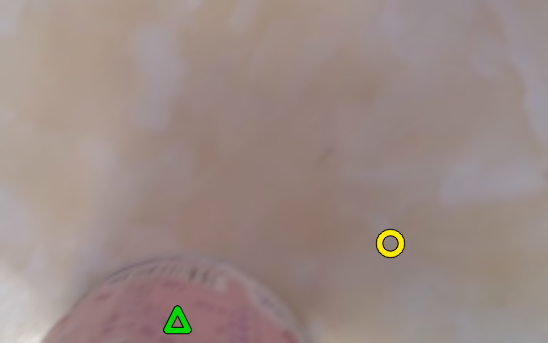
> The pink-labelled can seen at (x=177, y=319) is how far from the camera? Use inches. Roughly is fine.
3
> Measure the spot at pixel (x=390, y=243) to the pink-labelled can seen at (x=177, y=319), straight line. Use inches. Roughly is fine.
3
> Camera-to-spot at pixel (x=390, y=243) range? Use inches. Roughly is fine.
5
